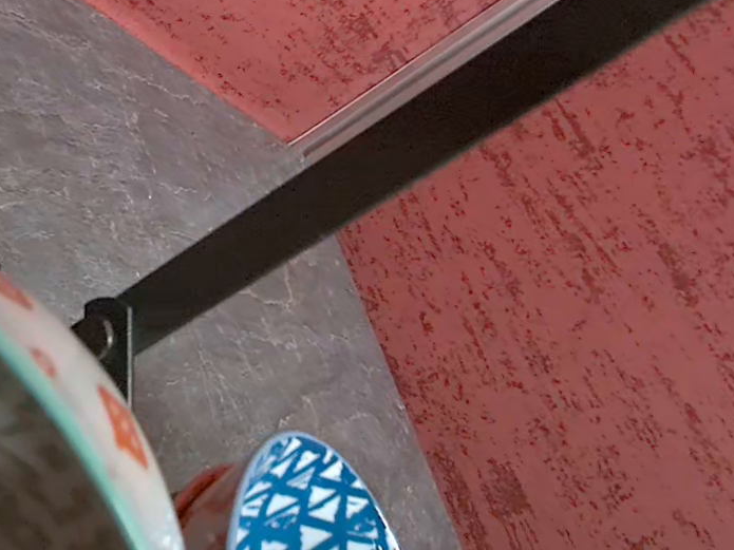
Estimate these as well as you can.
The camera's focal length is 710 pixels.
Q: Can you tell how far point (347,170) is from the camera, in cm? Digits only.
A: 13
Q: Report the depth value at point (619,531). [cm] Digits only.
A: 62
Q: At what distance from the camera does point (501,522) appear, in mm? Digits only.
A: 646
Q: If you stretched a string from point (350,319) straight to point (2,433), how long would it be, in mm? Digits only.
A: 492
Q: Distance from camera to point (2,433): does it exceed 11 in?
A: no
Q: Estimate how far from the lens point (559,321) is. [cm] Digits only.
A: 66
